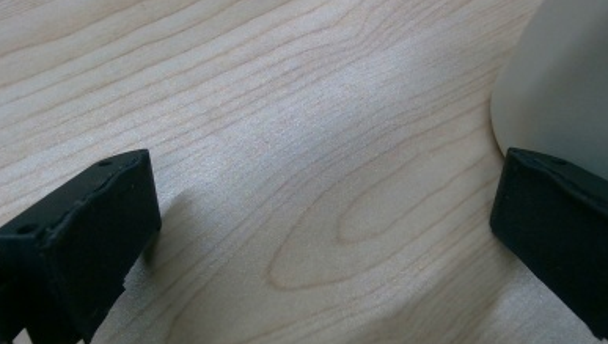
Input: What is the depth value of the surface at (508, 336) (cm)? Roughly is fine.
Output: 9 centimeters.
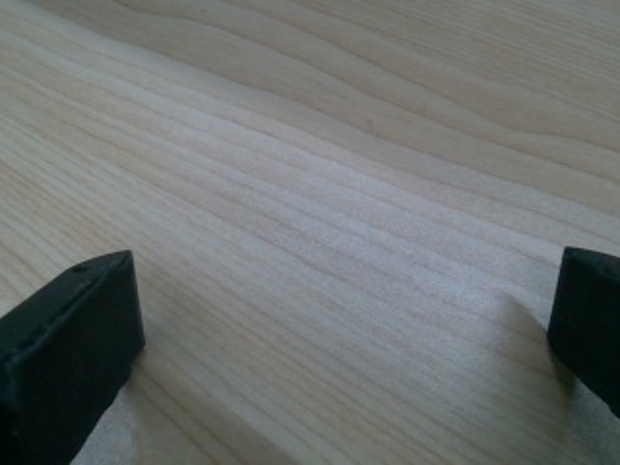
Input: What is the depth value of the surface at (454, 334) (cm)? Roughly is fine.
Output: 10 centimeters.
